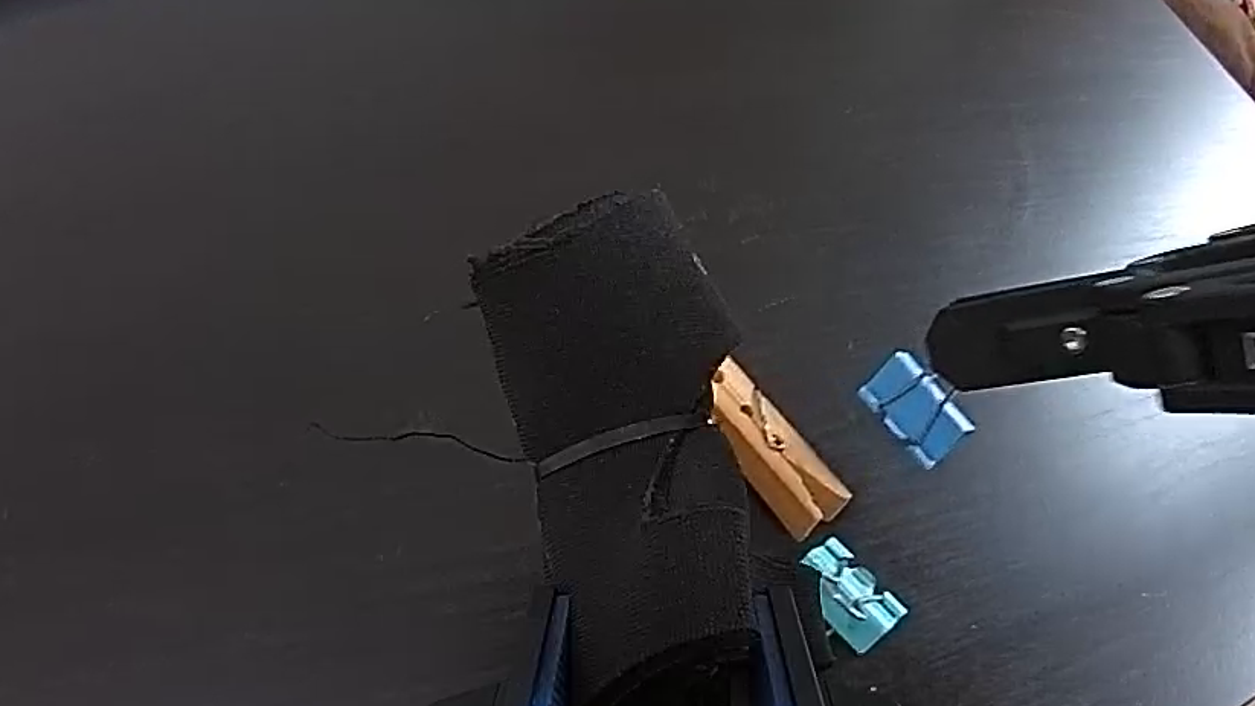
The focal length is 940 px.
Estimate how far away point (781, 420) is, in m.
0.221
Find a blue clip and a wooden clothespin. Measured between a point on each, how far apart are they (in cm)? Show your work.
Blue clip: at (909, 395), depth ~ 21.0 cm
Wooden clothespin: at (790, 478), depth ~ 21.2 cm
Offset in the image plane ~ 3.3 cm
Depth offset = 21.2 - 21.0 = 0.2 cm
Total distance = sqrt(offset in the image plane**2 + depth offset**2) = sqrt(3.3**2 + 0.2**2) = 3.3 cm
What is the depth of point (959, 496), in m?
0.231
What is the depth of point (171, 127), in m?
0.251
